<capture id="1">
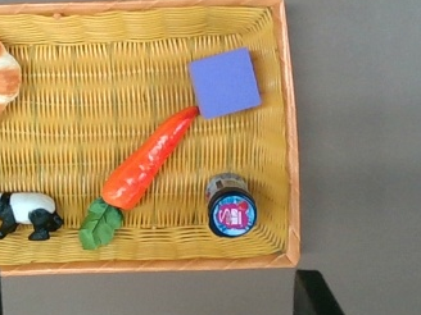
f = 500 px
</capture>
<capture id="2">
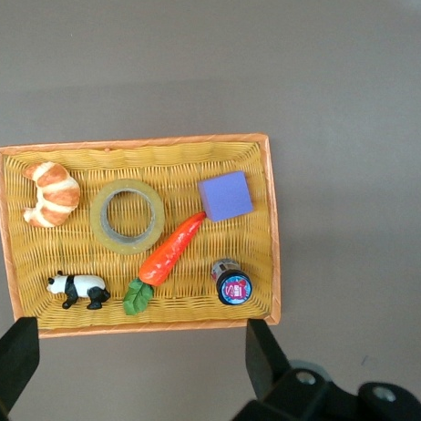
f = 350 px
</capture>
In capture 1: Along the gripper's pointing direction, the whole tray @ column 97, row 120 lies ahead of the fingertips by 40.7 cm.
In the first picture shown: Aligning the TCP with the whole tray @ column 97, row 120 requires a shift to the left.
